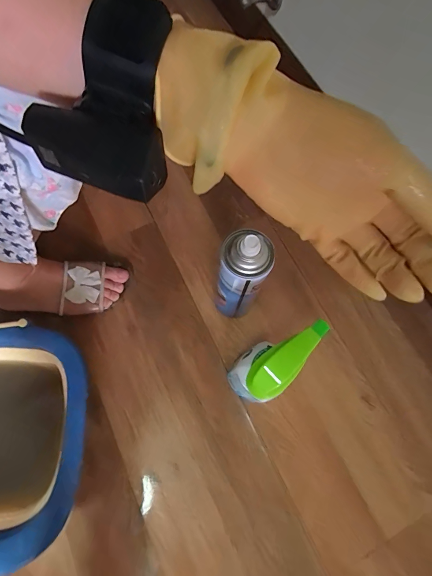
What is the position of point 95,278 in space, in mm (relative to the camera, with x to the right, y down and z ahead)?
(-193, -14, 511)

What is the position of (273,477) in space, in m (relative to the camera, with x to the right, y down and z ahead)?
(0.085, 0.277, 0.465)

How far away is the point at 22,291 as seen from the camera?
1.604ft

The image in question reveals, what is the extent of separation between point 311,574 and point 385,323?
37.5 centimetres

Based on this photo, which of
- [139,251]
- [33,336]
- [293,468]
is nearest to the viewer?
[33,336]

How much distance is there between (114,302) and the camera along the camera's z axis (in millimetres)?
532

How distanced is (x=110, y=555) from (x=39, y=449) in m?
0.208

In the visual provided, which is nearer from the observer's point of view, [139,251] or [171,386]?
[171,386]

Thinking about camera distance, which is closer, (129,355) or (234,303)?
(234,303)

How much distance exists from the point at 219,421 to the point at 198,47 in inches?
18.28

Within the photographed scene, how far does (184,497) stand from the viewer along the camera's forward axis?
0.456 m

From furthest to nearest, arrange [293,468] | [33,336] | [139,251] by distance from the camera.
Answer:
[139,251] → [293,468] → [33,336]

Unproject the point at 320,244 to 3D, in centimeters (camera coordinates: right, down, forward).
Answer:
(6.9, -2.9, 21.1)

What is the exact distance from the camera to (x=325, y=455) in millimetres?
482

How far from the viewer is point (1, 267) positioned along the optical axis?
436mm

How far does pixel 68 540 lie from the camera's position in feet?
1.440

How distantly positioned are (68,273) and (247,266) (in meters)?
0.298

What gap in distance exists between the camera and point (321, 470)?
473mm

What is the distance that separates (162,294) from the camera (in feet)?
1.800

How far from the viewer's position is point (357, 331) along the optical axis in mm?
534

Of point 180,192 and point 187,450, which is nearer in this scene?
point 187,450

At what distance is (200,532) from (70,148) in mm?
502

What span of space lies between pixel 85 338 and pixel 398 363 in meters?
0.520
